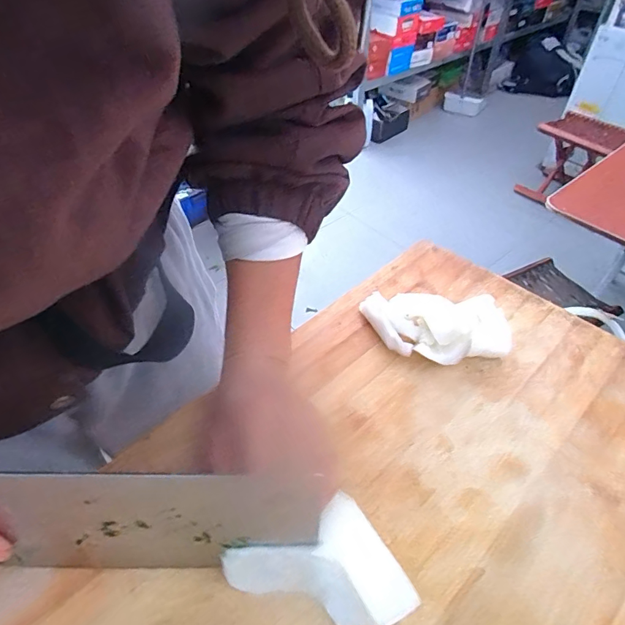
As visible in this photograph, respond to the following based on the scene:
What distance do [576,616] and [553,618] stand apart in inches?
0.53

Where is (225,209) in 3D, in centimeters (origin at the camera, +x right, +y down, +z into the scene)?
(-6.0, -7.0, 29.5)

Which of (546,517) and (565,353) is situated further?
(565,353)

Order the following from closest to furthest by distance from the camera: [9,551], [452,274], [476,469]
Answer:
[9,551], [476,469], [452,274]

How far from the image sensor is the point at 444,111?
7.809ft

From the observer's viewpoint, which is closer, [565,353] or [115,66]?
[115,66]

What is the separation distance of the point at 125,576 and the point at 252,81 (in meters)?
0.293

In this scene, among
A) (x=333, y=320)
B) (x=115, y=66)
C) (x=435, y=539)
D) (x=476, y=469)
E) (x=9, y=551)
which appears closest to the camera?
(x=115, y=66)

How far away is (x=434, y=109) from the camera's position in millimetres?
2448

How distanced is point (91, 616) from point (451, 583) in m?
0.203

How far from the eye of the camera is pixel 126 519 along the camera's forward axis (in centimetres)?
22.0

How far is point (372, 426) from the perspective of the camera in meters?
0.318

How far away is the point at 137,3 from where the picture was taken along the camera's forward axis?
0.115 m

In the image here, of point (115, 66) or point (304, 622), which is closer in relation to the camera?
point (115, 66)

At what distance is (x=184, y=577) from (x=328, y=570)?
0.087 m

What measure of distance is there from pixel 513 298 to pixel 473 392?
11.5cm

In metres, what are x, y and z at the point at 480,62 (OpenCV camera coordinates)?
(0.896, -1.339, 2.298)

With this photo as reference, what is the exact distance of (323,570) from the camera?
0.239 metres

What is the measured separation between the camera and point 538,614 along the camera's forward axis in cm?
23.8

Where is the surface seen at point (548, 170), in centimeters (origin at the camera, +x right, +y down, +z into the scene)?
(101.8, -61.4, 185.2)

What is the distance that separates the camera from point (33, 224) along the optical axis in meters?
0.126

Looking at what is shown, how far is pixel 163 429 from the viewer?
317 millimetres

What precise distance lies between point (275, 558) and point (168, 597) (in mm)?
69
